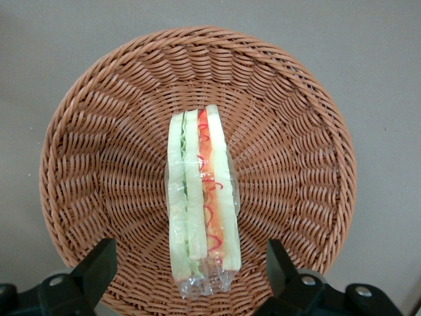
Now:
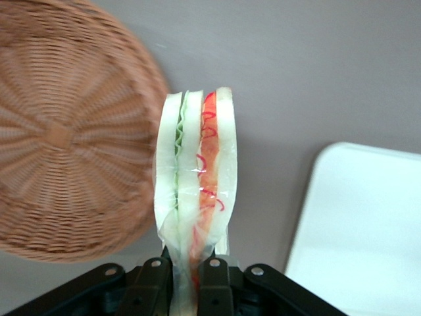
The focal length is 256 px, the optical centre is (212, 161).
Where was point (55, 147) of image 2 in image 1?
hidden
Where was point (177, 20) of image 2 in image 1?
[356, 106]
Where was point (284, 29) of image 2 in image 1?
out of view
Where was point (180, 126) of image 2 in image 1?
moved
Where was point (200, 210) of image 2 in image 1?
moved
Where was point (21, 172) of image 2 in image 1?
[137, 209]
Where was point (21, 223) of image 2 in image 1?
[120, 267]
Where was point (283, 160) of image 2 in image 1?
[406, 269]
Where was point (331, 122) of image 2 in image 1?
out of view
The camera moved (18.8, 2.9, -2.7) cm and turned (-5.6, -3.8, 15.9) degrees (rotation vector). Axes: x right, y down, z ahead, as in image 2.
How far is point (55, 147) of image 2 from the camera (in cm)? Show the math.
In image 1: hidden, so can't triangulate
Depth ≈ 30.7 cm
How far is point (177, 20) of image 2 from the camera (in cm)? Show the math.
In image 1: (356, 106)
Lens distortion: small
Without the rotation = (356, 106) rotated by (5.6, 3.8, -15.9) degrees = (358, 34)
Parallax in x = 358 - 177 = 181 px
Pixels from centre = 358 - 212 = 146 px
Depth = (focal length * move right - pixels from centre * move ahead) / parallax = (256 * 18.8 - 146 * (-2.7)) / 181 = (4812.8 - (-394.2)) / 181 = 5207 / 181 = 28.8 cm
